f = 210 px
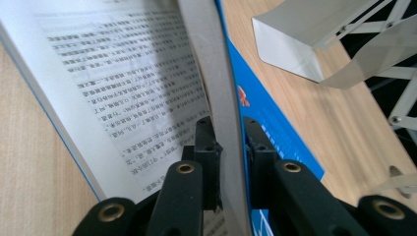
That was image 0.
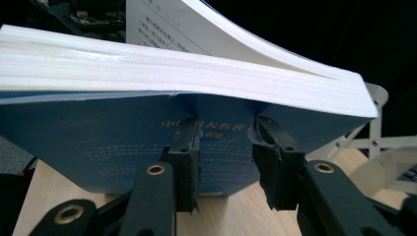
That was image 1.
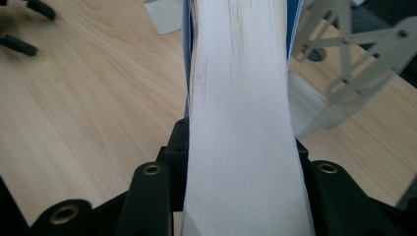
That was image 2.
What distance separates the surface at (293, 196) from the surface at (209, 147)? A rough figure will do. 3 cm
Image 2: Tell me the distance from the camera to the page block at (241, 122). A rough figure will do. 7 cm
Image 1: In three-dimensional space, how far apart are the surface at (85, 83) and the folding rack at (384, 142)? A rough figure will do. 37 cm
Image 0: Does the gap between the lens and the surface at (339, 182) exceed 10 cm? Yep
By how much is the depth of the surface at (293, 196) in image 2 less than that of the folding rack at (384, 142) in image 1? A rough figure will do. 24 cm
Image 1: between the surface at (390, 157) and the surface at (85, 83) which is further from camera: The surface at (390, 157)
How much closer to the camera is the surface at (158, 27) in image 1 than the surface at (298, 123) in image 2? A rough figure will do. 16 cm
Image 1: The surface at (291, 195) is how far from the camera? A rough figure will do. 8 cm
